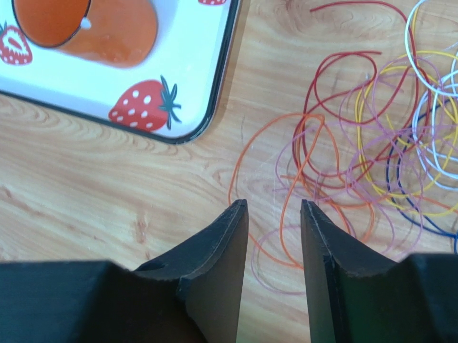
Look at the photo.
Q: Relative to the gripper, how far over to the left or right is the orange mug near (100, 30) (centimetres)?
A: Left by 14.6 cm.
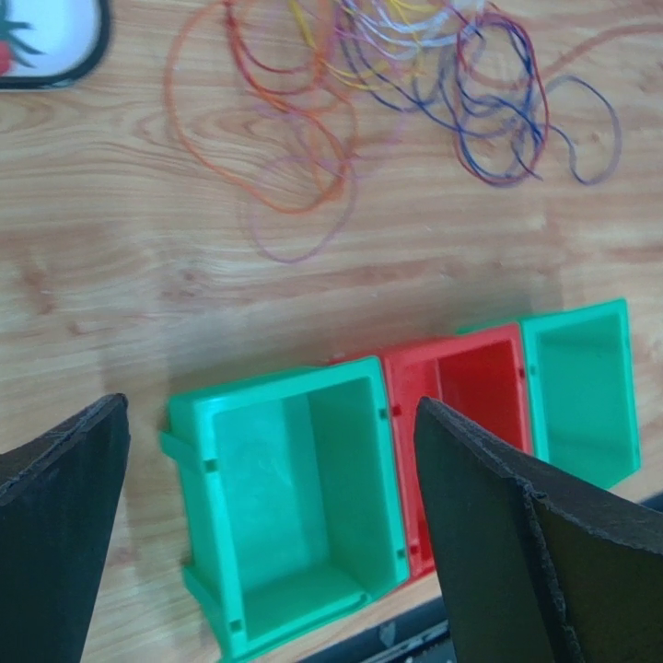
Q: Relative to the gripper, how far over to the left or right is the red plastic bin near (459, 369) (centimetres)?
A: Right by 14.1 cm.
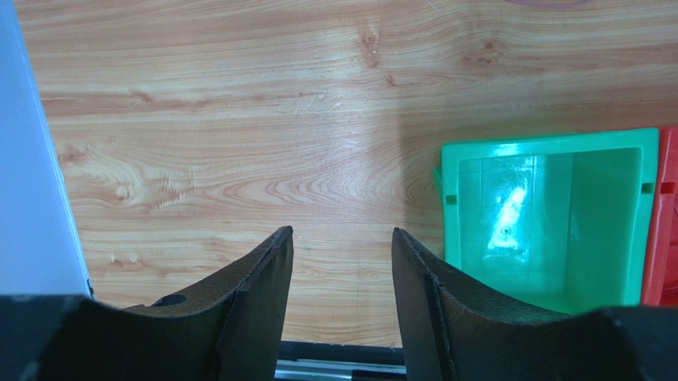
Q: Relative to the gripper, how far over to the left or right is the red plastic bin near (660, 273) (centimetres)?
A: Right by 19.6 cm.
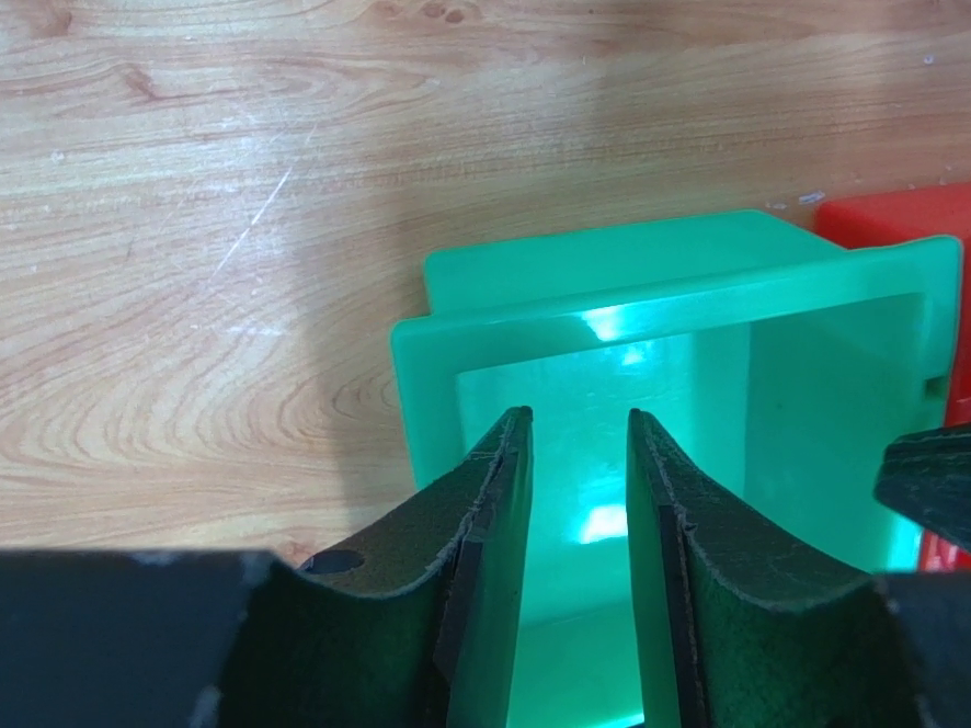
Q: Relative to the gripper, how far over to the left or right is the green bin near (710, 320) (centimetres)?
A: Right by 2.6 cm.
